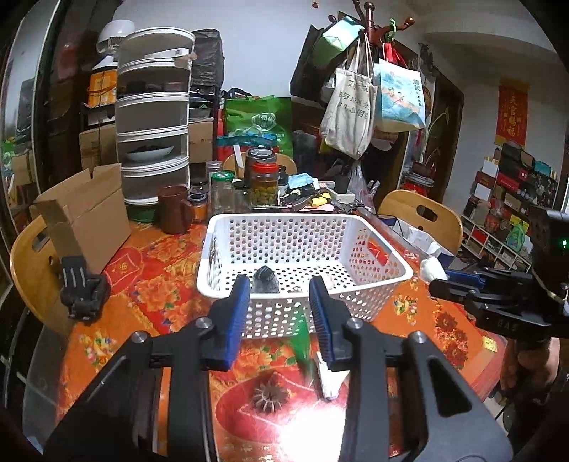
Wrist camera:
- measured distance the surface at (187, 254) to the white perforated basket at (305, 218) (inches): 11
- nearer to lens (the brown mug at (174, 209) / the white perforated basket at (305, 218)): white perforated basket
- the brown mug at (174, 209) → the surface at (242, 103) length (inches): 32
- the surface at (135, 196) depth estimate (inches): 21
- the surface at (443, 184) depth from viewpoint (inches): 99
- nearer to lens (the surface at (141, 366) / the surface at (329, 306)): surface at (141, 366)
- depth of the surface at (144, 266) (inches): 16
